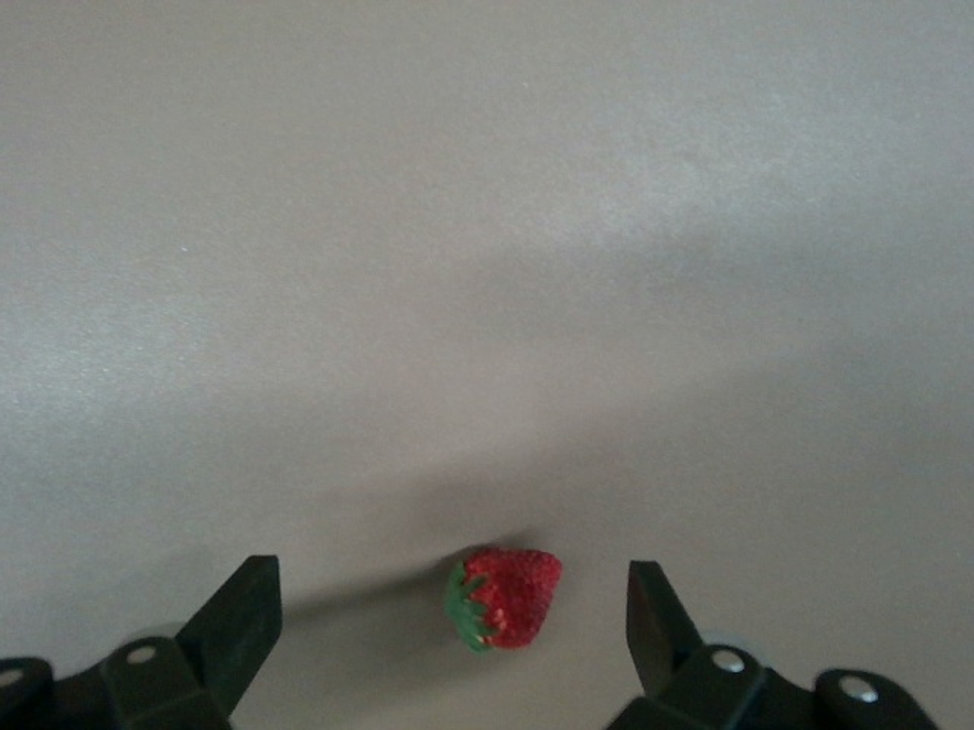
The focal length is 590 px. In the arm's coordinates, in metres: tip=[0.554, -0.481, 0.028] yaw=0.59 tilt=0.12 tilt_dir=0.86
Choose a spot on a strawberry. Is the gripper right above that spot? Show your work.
Strawberry: at (507, 598)
Where the gripper would land: (450, 555)
Gap right in the image ≈ 0.017 m
Gap up in the image ≈ -0.008 m
Image right, in the arm's axes = (cos(yaw), sin(yaw)) = (cos(0.59), sin(0.59)) = (0.831, 0.556)
Image up, in the arm's axes = (-sin(yaw), cos(yaw)) = (-0.556, 0.831)
Move = gap right · image right + gap up · image up = 0.017 · (0.831, 0.556) + (-0.008) · (-0.556, 0.831) = (0.019, 0.003) m
New position = tip + move = (0.554, -0.481) + (0.019, 0.003) = (0.573, -0.478) m
Length of the move = √(0.019² + 0.003²) = 0.019 m
Lined up (within 0.02 m)? 0.019 < 0.02, so yes
